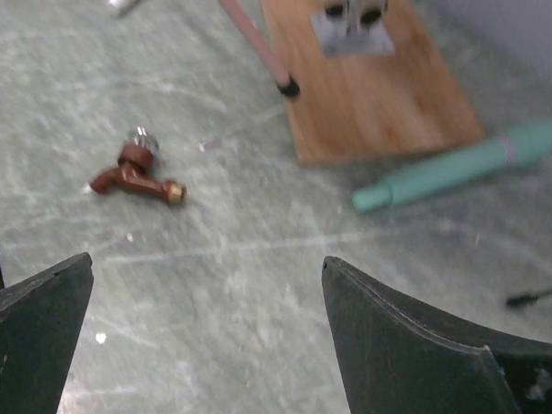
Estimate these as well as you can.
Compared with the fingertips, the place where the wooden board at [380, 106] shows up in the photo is higher.
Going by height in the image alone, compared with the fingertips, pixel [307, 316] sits lower.
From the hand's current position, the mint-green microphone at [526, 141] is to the right.
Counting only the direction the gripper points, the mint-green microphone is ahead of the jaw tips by 246 mm.
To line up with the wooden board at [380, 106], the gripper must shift right.
